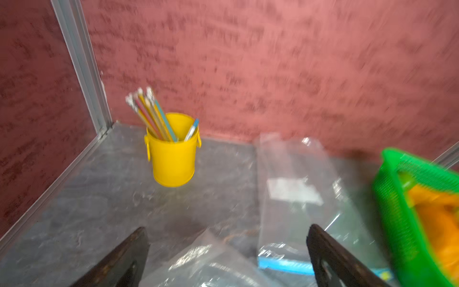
> The distance from the gripper fingertips to the basket at x=418, y=271 is what, in centimetres?
38.4cm away.
